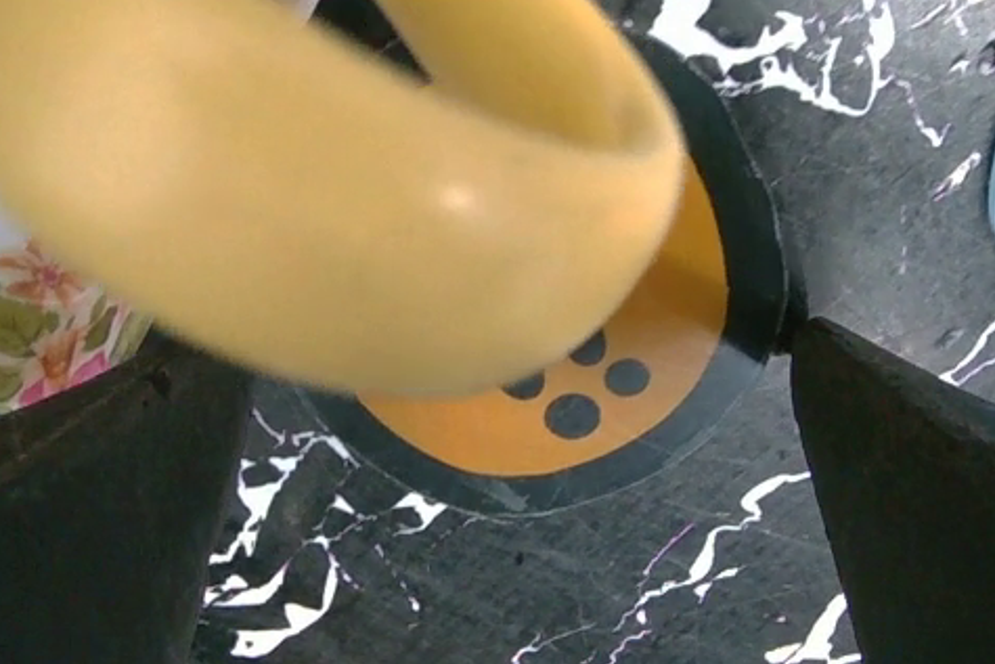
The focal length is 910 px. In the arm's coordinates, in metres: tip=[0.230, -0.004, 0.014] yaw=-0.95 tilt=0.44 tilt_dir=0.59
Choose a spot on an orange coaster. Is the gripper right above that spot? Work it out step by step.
Orange coaster: pixel (522, 449)
Where the gripper would land: (520, 332)
Gap right in the picture ≈ 0.001 m
Gap up in the picture ≈ -0.024 m
Picture right, in the arm's axes = (cos(yaw), sin(yaw)) = (cos(-0.95), sin(-0.95)) = (0.582, -0.813)
Picture up, in the arm's axes = (-sin(yaw), cos(yaw)) = (0.813, 0.582)
Move = gap right × picture right + gap up × picture up = 0.001 × (0.582, -0.813) + (-0.024) × (0.813, 0.582) = (-0.019, -0.015) m
Goal = tip + move = (0.230, -0.004) + (-0.019, -0.015) = (0.211, -0.019) m
Length of the move = √((-0.019)² + (-0.015)²) = 0.024 m
Lined up (within 0.02 m)? 0.024 ≥ 0.02, so no
